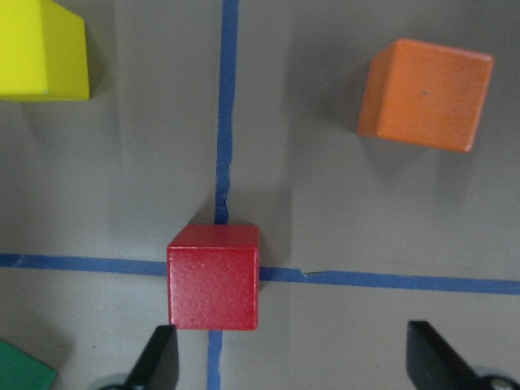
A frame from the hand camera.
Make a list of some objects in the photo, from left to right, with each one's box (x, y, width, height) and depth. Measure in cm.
- yellow cube: [0, 0, 89, 102], 18.5 cm
- green cube: [0, 340, 57, 50], 25.5 cm
- red cube: [167, 225, 92, 105], 20.4 cm
- orange cube: [358, 39, 136, 113], 18.5 cm

